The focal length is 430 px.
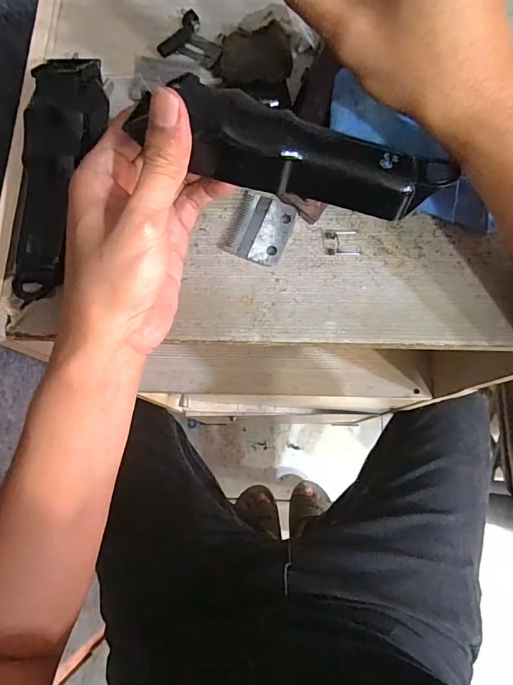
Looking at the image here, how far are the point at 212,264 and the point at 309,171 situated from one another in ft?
0.287

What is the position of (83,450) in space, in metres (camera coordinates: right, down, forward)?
(-0.104, 0.065, 0.261)

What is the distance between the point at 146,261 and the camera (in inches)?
8.61

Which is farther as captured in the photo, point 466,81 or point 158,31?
point 158,31

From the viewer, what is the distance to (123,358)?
0.247 meters

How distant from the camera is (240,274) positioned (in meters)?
0.289

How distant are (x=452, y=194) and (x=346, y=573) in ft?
1.445

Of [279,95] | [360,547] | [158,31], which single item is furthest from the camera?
[360,547]

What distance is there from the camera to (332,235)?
0.289 metres

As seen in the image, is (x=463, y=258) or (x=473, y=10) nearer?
(x=473, y=10)

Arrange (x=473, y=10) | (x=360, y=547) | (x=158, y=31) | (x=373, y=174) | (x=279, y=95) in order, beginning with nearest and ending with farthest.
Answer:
(x=473, y=10)
(x=373, y=174)
(x=279, y=95)
(x=158, y=31)
(x=360, y=547)

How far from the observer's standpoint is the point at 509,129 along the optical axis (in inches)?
7.89

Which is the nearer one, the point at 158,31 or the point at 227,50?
the point at 227,50

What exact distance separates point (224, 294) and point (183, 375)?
283 mm

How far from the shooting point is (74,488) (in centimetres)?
26.9

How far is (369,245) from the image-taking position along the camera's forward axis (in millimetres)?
288

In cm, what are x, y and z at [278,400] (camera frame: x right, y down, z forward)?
(4.1, 10.9, 80.8)

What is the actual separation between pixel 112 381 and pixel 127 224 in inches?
3.61

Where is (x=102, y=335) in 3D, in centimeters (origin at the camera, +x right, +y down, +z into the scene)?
(-8.1, -0.3, 22.6)

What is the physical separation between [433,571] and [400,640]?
3.88 inches

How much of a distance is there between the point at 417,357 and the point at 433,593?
11.04 inches

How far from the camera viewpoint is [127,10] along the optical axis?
0.343 meters

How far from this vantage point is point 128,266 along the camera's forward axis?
216 millimetres
